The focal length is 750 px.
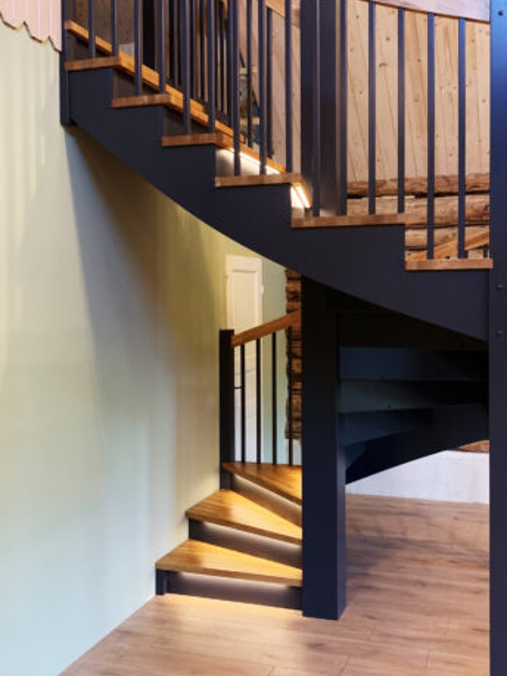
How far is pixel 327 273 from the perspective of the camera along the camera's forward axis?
2.80 m

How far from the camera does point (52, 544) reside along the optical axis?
3.13 m

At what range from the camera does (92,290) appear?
3.43 meters

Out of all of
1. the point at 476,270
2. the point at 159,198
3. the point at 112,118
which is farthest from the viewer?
the point at 159,198

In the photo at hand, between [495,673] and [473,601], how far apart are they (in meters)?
1.23

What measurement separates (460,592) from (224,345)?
2021 mm

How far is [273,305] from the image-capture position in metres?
6.68

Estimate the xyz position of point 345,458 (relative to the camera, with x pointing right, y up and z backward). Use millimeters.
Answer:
(477, -624, -3860)

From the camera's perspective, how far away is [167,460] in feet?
13.7

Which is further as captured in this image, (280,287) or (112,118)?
(280,287)

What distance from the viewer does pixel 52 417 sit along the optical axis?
314 cm

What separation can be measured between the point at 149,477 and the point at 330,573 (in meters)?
1.07

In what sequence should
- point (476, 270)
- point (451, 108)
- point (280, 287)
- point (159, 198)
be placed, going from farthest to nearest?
point (280, 287) > point (451, 108) > point (159, 198) > point (476, 270)

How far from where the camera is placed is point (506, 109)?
2.60m

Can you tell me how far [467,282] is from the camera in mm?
2679

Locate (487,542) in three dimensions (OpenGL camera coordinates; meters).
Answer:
(1.51, -1.32, -4.80)

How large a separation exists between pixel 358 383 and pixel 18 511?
5.68 feet

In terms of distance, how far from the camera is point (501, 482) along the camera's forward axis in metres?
2.65

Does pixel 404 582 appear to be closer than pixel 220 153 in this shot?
No

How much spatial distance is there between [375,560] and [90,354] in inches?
87.5

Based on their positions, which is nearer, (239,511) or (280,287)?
(239,511)

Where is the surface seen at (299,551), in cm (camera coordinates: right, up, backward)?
(24, -112, -393)

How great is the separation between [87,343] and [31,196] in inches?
28.3
